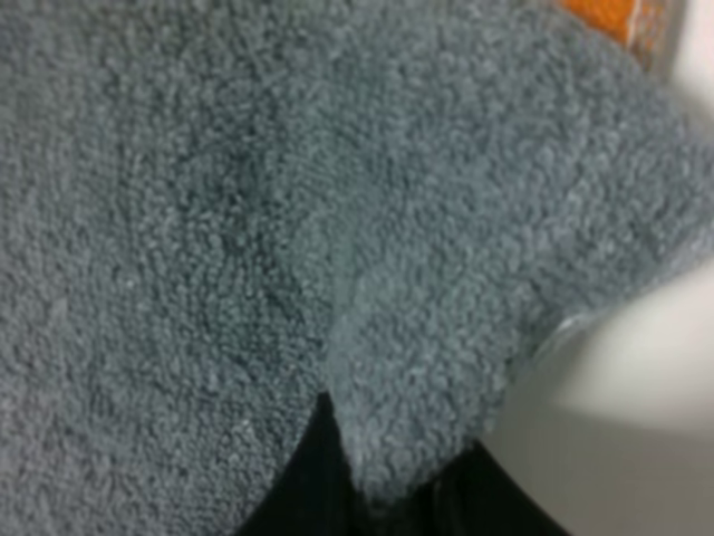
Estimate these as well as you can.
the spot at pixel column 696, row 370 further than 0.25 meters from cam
no
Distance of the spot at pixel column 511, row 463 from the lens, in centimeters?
11.3 centimeters
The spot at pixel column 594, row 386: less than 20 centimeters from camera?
yes
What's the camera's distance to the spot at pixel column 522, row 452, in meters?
0.112 meters
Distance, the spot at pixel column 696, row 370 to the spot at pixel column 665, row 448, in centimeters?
1.4 centimeters
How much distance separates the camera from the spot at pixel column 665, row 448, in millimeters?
108 millimeters
